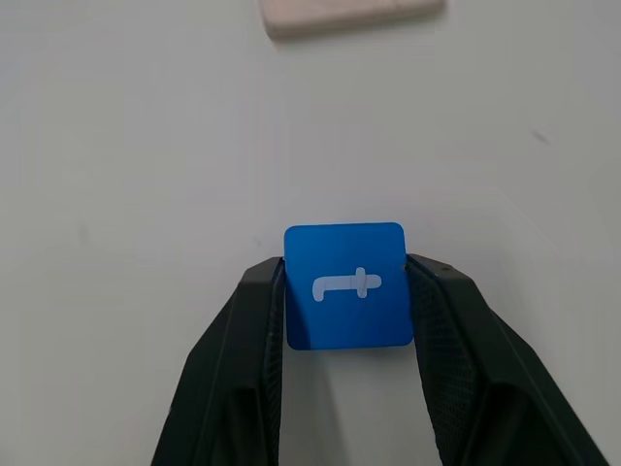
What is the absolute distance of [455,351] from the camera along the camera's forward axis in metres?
0.066

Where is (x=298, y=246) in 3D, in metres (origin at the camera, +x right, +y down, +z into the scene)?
(-0.002, 0.003, 0.092)

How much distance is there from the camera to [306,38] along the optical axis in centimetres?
12.7

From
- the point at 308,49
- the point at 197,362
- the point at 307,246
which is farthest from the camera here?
the point at 308,49

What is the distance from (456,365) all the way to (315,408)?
0.050 meters

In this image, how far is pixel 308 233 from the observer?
9.3cm

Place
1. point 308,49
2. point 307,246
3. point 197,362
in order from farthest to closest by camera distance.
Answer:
1. point 308,49
2. point 307,246
3. point 197,362

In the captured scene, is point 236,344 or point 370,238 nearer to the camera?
point 236,344

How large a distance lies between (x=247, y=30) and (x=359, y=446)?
13.0 centimetres

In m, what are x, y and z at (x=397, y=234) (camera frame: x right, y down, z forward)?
(0.022, 0.001, 0.093)

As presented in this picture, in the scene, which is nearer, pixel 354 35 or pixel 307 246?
pixel 307 246

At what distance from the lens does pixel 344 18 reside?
0.126 metres

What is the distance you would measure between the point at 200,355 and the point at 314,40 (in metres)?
0.107

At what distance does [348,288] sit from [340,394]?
33 millimetres

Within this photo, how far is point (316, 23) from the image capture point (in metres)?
0.125

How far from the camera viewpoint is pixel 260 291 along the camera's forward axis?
0.075m

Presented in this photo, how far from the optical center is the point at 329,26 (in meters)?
0.126

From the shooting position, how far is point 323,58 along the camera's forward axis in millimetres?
126

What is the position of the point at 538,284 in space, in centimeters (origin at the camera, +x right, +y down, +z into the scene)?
(6.8, 1.5, 11.1)

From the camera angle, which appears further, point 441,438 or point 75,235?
point 75,235

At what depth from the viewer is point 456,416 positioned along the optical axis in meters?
0.066

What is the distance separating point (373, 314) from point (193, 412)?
0.047 metres
